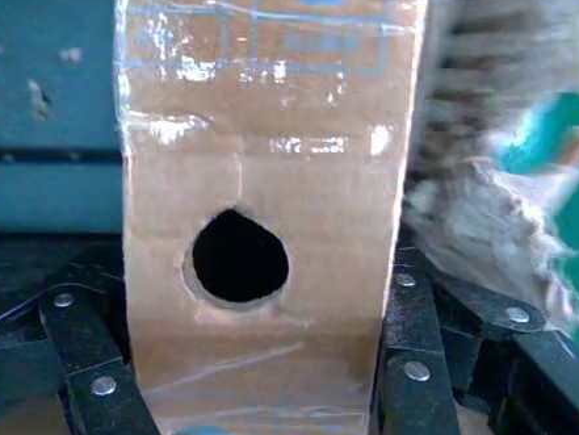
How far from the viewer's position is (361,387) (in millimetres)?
113

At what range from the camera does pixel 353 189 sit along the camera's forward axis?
0.326ft

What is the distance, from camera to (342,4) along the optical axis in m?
0.09

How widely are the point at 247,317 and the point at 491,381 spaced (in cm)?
4.7

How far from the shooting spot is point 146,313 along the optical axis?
10.5 cm

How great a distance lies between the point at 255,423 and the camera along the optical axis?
115mm

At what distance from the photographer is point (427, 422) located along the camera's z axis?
8.6 cm

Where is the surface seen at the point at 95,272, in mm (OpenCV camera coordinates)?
(-42, 12, 120)

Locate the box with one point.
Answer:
(265, 170)

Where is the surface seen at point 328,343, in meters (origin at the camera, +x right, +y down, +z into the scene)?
(0.007, 0.023, 0.109)

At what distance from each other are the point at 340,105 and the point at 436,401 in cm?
4.8

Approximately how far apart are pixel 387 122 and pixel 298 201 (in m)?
0.02

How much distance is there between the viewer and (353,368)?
11.1 cm

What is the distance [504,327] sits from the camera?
10.9 cm

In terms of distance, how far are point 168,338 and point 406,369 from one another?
4.3 cm
